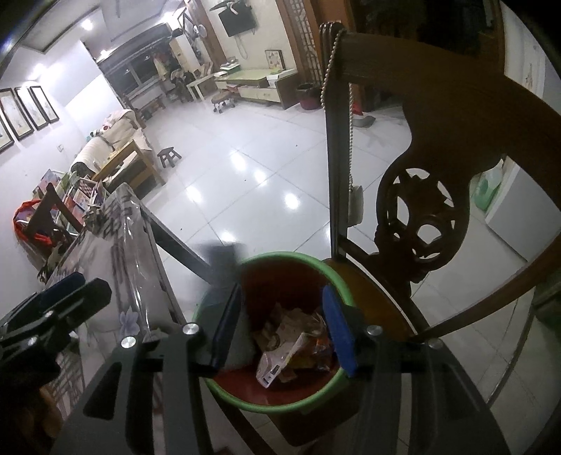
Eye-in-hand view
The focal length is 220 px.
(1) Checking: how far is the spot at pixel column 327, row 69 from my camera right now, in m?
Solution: 0.243 m
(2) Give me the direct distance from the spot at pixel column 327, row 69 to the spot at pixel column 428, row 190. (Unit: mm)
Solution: 228 mm
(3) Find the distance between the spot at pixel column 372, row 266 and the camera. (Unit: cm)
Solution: 45.6 cm
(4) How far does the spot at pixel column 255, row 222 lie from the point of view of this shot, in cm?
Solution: 131.8 cm
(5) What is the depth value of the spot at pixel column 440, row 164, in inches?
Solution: 8.1 in
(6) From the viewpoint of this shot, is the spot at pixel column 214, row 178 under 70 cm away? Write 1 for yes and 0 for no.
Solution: 0
